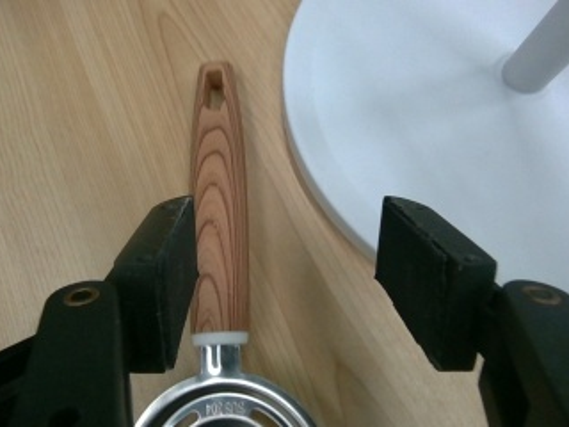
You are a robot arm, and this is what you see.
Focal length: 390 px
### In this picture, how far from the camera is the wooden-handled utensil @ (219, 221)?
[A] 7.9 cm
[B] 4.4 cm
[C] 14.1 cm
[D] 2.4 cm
[C] 14.1 cm

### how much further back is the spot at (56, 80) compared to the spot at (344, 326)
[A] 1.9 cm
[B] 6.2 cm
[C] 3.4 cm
[C] 3.4 cm

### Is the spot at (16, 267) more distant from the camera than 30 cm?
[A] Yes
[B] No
[B] No

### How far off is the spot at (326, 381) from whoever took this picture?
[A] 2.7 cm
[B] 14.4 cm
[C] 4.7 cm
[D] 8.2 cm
[B] 14.4 cm

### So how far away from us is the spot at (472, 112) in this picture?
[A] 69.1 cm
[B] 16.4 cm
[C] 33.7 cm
[B] 16.4 cm

